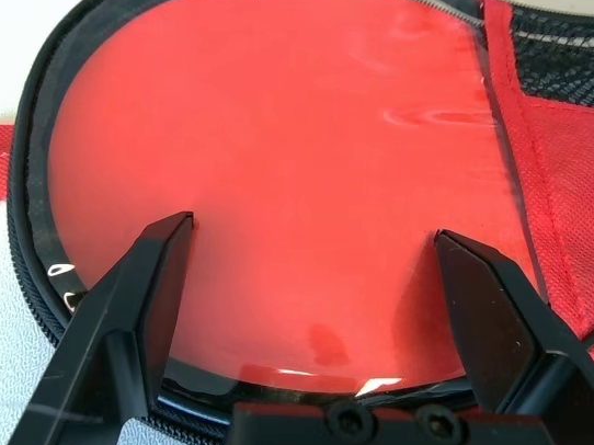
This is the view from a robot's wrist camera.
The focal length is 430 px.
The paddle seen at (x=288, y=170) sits 14.5 cm from the camera.
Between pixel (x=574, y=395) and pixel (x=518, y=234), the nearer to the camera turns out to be pixel (x=574, y=395).
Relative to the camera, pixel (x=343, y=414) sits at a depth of 6.1 cm.
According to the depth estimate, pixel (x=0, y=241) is 15.0 cm from the camera.
